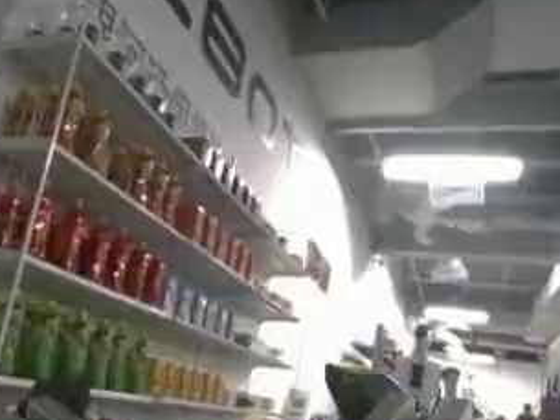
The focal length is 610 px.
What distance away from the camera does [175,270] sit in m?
2.755

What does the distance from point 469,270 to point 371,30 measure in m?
4.233

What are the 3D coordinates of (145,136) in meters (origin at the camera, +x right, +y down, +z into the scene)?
(-0.497, -0.271, 2.218)

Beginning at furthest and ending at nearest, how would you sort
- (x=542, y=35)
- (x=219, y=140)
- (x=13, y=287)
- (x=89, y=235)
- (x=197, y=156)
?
(x=542, y=35)
(x=219, y=140)
(x=197, y=156)
(x=89, y=235)
(x=13, y=287)

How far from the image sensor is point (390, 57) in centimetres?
481.7

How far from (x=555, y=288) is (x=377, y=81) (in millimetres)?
4103

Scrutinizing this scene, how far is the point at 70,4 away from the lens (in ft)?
6.356

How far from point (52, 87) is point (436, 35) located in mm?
3432

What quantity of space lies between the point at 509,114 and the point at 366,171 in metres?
1.892

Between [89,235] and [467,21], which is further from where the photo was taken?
[467,21]

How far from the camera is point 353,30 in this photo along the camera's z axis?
4833 mm

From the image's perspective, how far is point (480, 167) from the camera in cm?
577.5

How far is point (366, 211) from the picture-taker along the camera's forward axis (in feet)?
25.274

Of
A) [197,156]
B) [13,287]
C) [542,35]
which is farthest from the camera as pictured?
[542,35]

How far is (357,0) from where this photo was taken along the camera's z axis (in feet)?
16.063

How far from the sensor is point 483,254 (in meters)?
7.576

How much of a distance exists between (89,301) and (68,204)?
32.2 centimetres

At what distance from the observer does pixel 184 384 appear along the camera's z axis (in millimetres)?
2671

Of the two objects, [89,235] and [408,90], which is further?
[408,90]

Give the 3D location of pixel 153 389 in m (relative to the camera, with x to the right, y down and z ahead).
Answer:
(-0.505, 0.718, 2.355)

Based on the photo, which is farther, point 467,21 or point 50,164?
point 467,21

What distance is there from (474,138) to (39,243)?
545.0 centimetres

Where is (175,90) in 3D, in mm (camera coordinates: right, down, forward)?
(-526, -593, 3020)
